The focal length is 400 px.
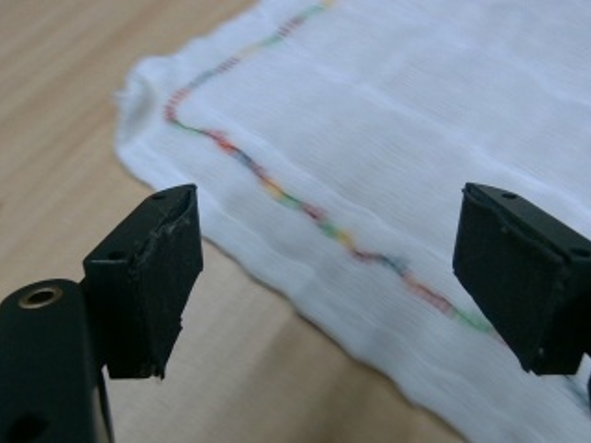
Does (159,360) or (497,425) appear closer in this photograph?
(159,360)

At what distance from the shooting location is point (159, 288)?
78 mm

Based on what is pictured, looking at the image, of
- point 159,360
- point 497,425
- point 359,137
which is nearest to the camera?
point 159,360

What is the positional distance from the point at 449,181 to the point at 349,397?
87 millimetres

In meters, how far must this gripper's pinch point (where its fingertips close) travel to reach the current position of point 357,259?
0.043

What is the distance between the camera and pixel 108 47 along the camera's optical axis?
209 mm

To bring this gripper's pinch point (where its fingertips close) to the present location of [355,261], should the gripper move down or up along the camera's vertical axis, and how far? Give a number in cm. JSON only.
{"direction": "down", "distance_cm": 1.9}

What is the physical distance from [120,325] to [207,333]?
6.9 centimetres

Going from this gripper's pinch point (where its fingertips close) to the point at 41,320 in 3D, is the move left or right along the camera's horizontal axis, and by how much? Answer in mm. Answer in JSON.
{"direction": "left", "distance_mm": 46}

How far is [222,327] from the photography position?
0.454ft

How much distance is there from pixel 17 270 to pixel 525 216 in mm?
174

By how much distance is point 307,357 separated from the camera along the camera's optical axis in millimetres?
131

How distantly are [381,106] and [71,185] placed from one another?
0.137 metres

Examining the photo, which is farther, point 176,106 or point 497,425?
point 176,106

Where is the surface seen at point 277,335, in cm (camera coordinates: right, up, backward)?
(-0.6, -3.8, -13.5)

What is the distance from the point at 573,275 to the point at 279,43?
6.72 inches

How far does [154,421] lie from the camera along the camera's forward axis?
12.8 cm

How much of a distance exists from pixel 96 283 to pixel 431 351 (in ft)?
0.334

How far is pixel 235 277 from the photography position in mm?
146

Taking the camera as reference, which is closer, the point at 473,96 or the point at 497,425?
the point at 497,425

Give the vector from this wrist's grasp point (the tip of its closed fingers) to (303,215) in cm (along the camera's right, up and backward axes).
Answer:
(-0.4, -0.2, -4.6)

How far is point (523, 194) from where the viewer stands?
5.79 inches

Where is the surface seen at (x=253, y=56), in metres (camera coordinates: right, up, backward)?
(-0.020, 0.080, -0.195)

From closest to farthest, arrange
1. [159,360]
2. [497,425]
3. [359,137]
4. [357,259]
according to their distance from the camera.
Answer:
[159,360]
[497,425]
[357,259]
[359,137]

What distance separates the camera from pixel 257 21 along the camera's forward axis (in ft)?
0.674

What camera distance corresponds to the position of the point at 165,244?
80mm

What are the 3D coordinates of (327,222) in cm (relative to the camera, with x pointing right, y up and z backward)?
(1.2, 0.0, -15.1)
